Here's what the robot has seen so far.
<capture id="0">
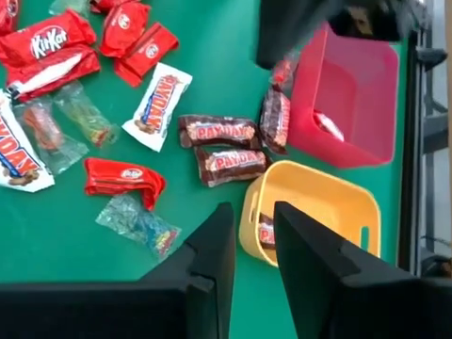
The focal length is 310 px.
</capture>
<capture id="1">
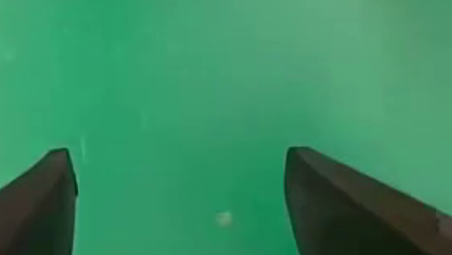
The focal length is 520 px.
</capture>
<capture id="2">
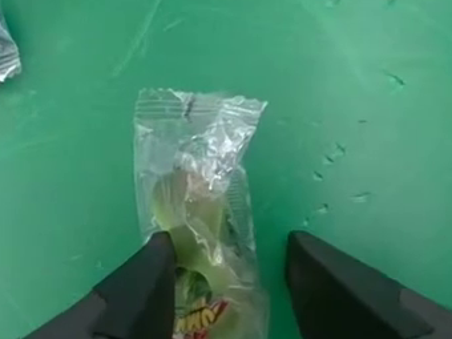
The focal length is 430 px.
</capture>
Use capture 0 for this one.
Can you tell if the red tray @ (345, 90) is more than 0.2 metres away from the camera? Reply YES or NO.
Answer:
YES
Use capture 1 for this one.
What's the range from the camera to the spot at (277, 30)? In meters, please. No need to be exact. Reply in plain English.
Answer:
Around 0.23 metres.
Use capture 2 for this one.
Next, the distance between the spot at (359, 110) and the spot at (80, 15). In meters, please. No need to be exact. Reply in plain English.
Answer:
About 0.08 metres, straight-line.
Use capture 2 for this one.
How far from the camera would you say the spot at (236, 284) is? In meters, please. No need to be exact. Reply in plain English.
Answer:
Approximately 0.10 metres.
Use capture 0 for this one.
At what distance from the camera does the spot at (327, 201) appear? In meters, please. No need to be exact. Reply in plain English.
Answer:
It's about 0.39 metres away.
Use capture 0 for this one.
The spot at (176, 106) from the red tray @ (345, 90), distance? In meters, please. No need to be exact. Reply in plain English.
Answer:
roughly 0.27 metres
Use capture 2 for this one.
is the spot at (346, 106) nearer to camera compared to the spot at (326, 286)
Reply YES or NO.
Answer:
NO
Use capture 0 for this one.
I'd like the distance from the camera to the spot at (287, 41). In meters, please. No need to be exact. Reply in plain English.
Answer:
I'd estimate 0.16 metres.
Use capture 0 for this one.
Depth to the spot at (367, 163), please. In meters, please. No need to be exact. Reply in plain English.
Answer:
I'd say 0.38 metres.
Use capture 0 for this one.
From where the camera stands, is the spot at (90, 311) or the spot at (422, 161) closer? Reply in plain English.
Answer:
The spot at (90, 311) is in front.
